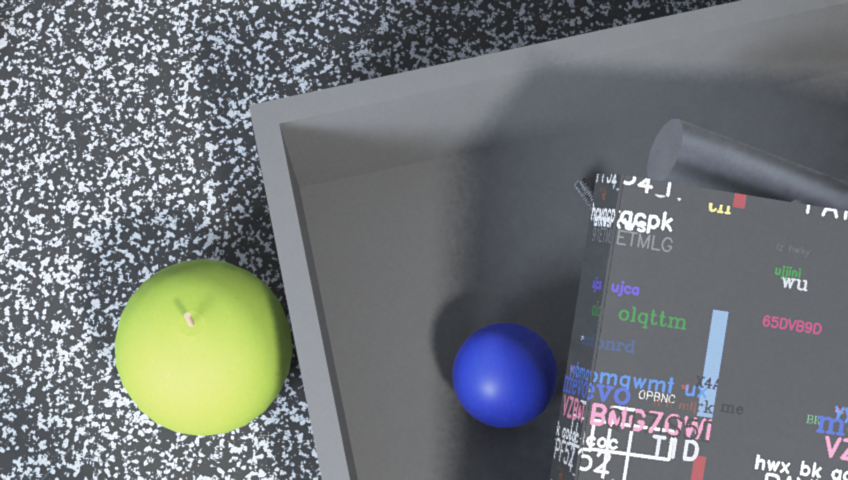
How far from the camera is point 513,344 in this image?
0.934 m

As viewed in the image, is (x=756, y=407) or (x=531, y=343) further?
(x=531, y=343)

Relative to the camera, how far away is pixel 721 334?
0.838 m

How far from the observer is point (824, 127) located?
998mm

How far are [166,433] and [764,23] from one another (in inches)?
11.38

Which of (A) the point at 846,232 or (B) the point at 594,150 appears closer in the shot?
(A) the point at 846,232

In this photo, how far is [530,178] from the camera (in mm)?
998

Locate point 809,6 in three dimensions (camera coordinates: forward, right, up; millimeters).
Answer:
(938, 150, 91)

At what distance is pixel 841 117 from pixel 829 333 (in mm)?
177

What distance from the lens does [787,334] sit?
33.19 inches

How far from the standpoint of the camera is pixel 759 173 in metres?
0.920

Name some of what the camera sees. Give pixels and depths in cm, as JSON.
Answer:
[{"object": "ball", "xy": [505, 375], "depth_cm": 93.0}]

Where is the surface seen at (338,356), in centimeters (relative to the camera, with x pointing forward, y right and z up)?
(97.8, -3.5, -4.7)

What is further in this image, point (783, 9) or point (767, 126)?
point (767, 126)

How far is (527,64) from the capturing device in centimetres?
93.7

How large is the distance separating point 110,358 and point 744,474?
0.283 m

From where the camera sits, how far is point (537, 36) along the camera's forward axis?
3.354 ft

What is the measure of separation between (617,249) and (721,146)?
10.7 centimetres
